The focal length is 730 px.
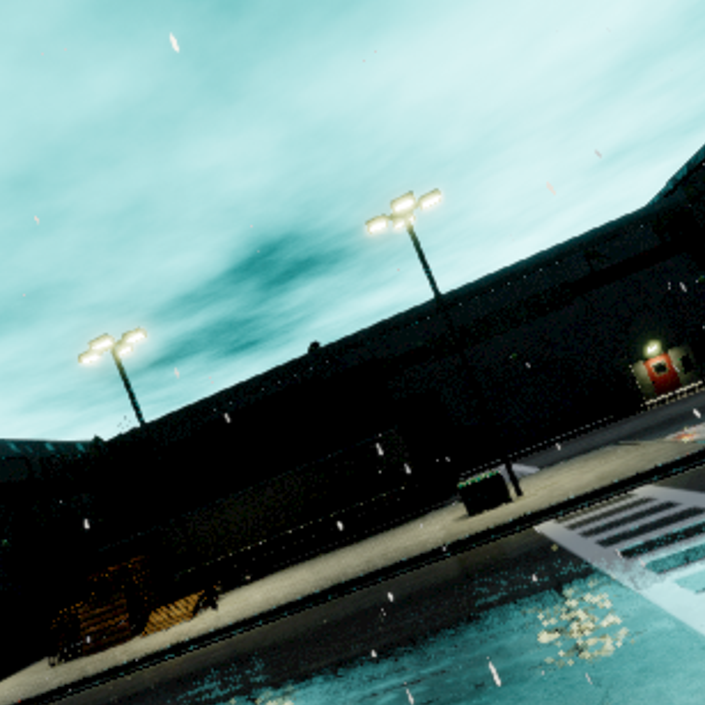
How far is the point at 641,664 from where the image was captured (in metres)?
7.51

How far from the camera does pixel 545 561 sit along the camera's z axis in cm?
1400

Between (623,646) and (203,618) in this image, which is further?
(203,618)

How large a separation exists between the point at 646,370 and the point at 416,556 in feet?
107

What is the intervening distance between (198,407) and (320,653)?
121 feet

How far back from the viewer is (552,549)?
14.8 m

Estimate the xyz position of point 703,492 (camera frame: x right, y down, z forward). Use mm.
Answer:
(6833, 2907, 15093)

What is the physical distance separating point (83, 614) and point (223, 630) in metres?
9.06

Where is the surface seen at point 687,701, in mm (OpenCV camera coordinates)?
(2904, 3082, 6364)

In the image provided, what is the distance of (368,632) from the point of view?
13307mm

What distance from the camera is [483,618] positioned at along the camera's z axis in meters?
11.4

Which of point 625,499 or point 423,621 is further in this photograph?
point 625,499

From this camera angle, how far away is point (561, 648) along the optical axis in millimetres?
8807

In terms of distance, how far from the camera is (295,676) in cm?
1198

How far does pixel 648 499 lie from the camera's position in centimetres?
1649

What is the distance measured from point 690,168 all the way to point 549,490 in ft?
167

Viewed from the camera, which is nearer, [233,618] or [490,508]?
[233,618]

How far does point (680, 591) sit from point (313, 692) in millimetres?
5308

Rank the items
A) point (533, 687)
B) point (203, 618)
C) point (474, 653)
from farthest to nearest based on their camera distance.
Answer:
point (203, 618)
point (474, 653)
point (533, 687)

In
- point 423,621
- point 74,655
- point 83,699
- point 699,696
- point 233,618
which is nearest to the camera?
point 699,696

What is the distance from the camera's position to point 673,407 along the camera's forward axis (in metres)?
38.4

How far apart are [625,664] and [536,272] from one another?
42.2 m

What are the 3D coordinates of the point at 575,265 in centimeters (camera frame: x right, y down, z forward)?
(1320, -473, 4800)
